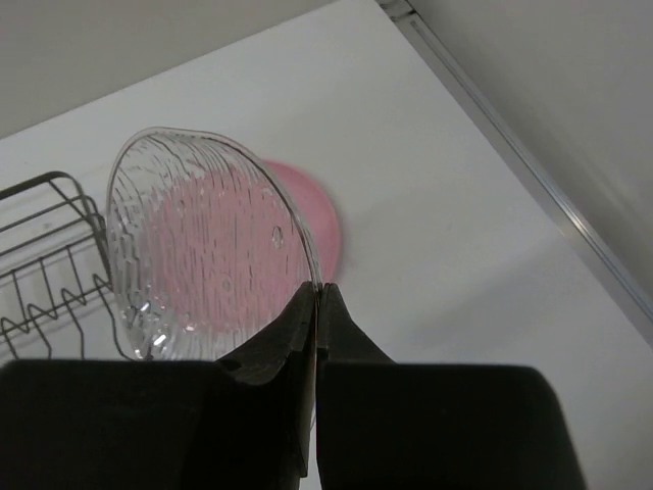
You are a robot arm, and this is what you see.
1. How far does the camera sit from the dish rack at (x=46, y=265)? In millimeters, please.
I'd say 446 mm.
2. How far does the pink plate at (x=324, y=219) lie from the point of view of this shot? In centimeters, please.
About 45.5 cm.
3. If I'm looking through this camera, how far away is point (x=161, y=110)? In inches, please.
20.4 in or so.
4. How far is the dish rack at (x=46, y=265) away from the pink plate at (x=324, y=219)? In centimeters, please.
Estimated: 31.8 cm.
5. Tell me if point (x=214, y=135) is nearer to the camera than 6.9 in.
No.
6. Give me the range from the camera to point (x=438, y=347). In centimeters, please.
42.2 cm or so.
